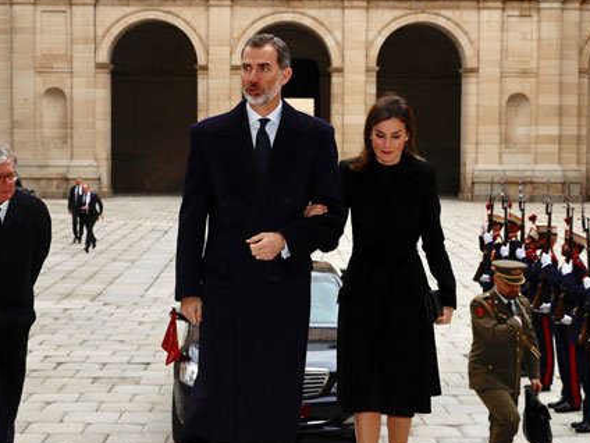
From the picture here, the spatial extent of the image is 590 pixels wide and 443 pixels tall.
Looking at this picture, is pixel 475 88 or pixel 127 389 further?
pixel 475 88

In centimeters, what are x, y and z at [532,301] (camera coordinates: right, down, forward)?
(245, 83, 1238)

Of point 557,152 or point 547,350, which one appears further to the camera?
point 557,152

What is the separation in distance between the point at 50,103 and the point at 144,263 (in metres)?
20.7

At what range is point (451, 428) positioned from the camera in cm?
1044

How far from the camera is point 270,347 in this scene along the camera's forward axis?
499cm

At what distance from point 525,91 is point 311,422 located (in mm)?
36118

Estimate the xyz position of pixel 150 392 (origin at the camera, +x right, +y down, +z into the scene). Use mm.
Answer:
(-1432, 1694, 11823)

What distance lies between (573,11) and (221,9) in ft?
41.9

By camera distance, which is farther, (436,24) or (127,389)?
(436,24)

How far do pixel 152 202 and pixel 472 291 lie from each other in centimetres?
2495

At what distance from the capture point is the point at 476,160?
43902 millimetres

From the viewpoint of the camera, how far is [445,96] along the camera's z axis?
5152 cm

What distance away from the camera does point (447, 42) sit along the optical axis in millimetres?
48686

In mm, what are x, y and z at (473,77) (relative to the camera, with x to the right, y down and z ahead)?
(6496, -5231, 43762)

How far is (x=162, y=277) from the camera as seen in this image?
2187 cm

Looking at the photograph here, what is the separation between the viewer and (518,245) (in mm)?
13597

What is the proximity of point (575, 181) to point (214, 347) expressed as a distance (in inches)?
1574

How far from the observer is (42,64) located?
141 feet

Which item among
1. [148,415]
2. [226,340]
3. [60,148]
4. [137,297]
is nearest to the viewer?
[226,340]

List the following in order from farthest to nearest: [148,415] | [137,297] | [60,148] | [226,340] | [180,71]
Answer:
[180,71] → [60,148] → [137,297] → [148,415] → [226,340]

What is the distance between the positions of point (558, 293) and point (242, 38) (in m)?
32.9

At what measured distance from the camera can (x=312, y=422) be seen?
918cm
